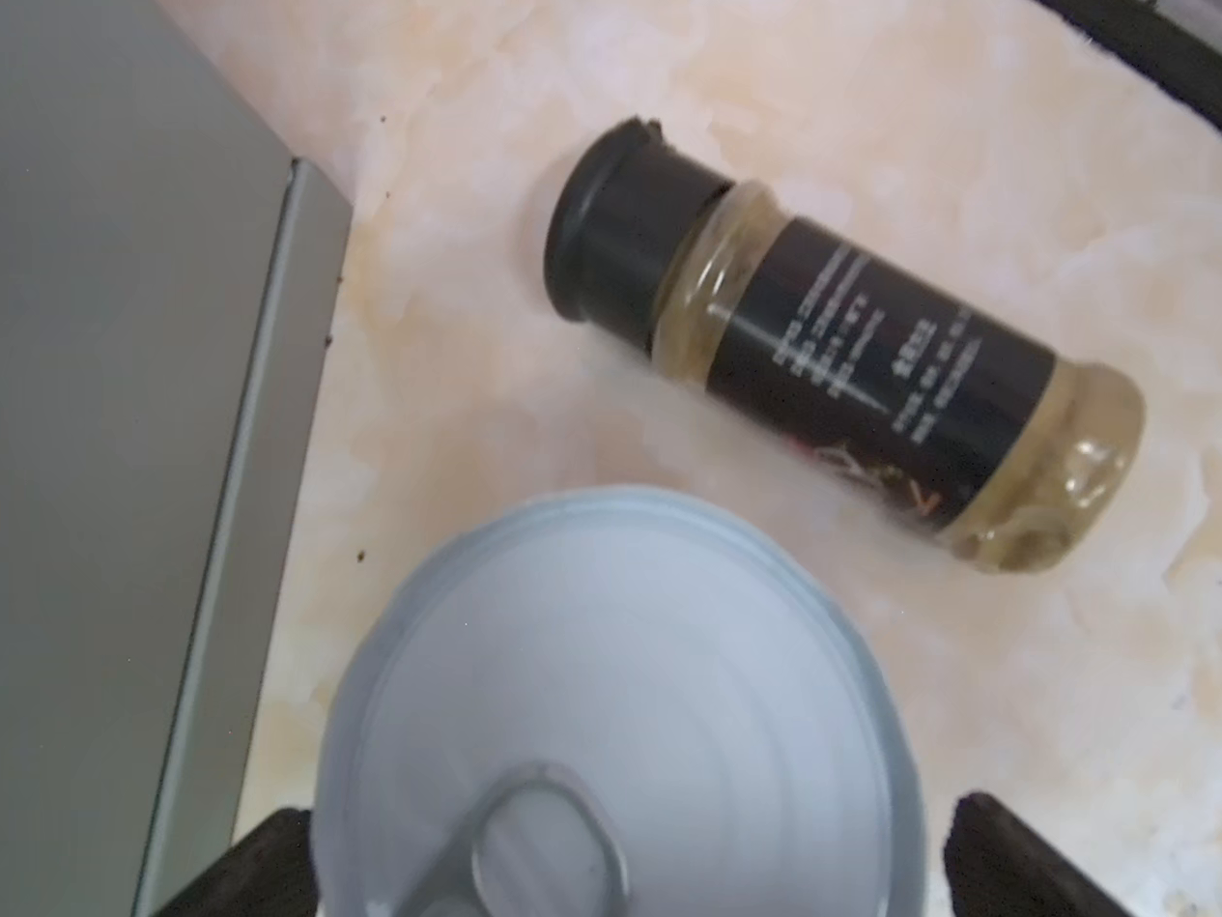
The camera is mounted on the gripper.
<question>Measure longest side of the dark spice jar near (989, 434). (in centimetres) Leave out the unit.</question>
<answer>10.5</answer>
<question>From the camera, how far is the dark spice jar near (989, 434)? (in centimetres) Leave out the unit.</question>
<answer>10.5</answer>
